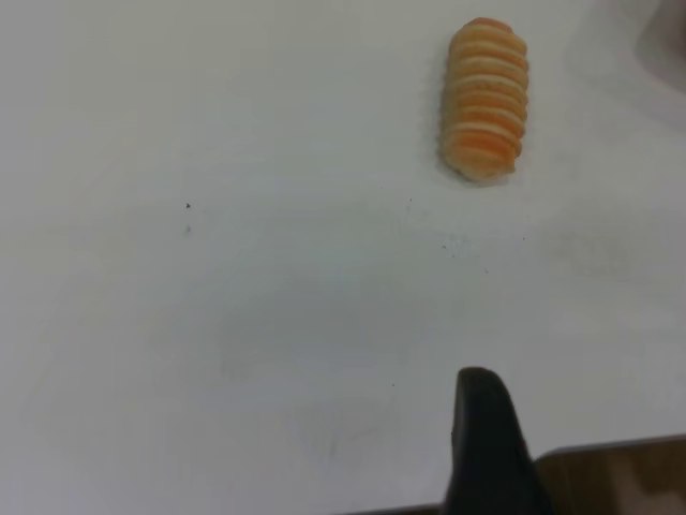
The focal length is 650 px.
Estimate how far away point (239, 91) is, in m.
0.548
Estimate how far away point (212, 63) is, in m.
0.560
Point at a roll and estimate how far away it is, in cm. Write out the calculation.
Pixel: (485, 99)
Endpoints: (441, 95), (528, 106)
Size in pixels = √((528 - 441)² + (106 - 95)²) = 88 px
Physical size ≈ 6.7 cm
Depth = focal length × physical size / size in pixels = 650 × 6.7 / 88 = 49.5 cm
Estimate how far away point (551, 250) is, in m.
0.490
